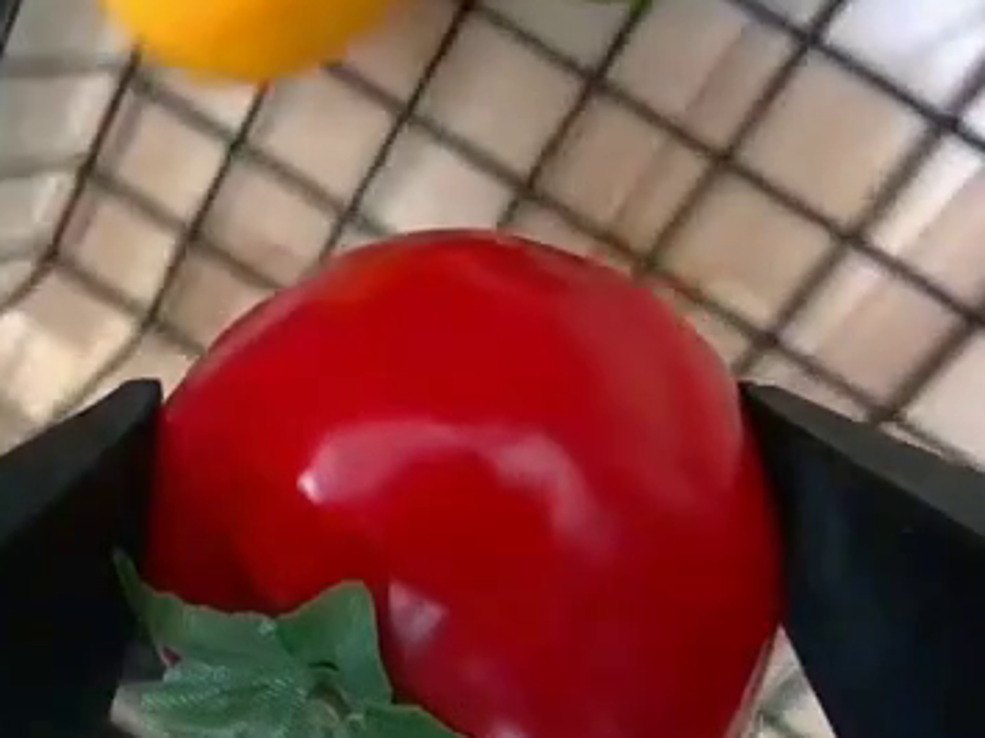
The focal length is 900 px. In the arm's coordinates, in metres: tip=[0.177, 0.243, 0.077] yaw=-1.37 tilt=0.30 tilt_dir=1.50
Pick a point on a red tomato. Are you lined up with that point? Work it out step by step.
Red tomato: pixel (453, 434)
Where the gripper would land: (454, 420)
Error right in the picture ≈ 0.006 m
Error up in the picture ≈ 0.012 m
Picture right, in the arm's axes = (cos(yaw), sin(yaw)) = (cos(-1.37), sin(-1.37)) = (0.199, -0.980)
Picture up, in the arm's axes = (-sin(yaw), cos(yaw)) = (0.980, 0.199)
Move = error right × picture right + error up × picture up = 0.006 × (0.199, -0.980) + 0.012 × (0.980, 0.199) = (0.013, -0.003) m
Target = tip + move = (0.177, 0.243) + (0.013, -0.003) = (0.190, 0.240) m
Distance to move = √(0.013² + (-0.003)²) = 0.013 m
Lined up (within 0.02 m)? 0.013 < 0.02, so yes
